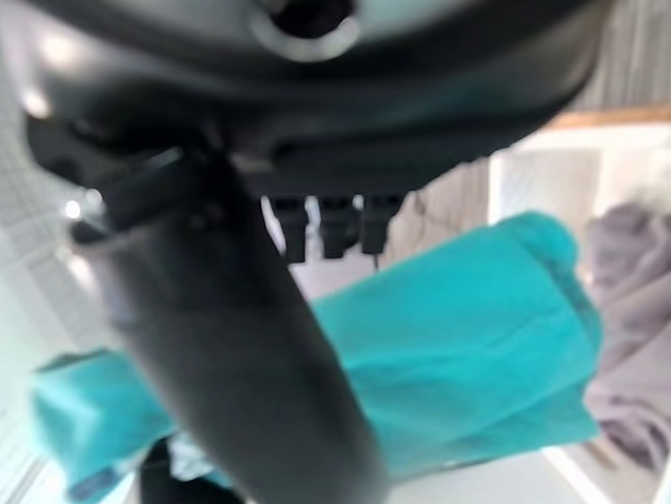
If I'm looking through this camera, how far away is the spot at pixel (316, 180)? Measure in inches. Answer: Approx. 3 in.
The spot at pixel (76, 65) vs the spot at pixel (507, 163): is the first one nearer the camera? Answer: Yes.
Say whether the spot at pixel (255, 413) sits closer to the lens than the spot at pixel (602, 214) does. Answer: Yes.
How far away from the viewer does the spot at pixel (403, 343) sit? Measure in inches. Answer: Approx. 7 in.
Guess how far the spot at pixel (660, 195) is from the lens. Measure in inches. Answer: Approx. 13 in.
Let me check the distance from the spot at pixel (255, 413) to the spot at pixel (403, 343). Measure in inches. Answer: Approx. 5 in.
